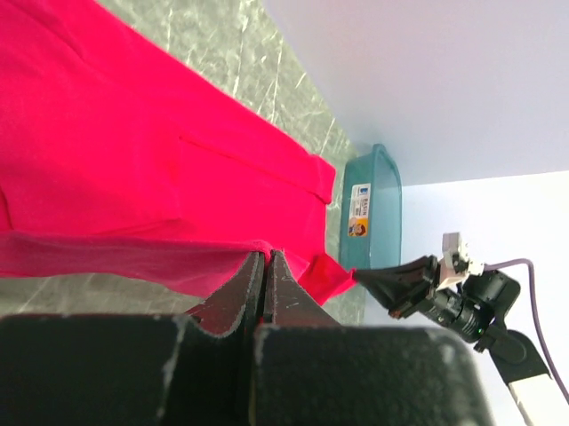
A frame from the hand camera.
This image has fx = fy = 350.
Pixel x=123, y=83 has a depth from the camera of 0.357 meters.
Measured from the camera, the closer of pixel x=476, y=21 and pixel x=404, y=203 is pixel x=476, y=21.
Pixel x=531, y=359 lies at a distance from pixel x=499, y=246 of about 0.444 meters.
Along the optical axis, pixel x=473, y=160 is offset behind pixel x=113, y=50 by 0.526 meters.
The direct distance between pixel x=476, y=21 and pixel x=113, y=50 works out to 0.536 meters.
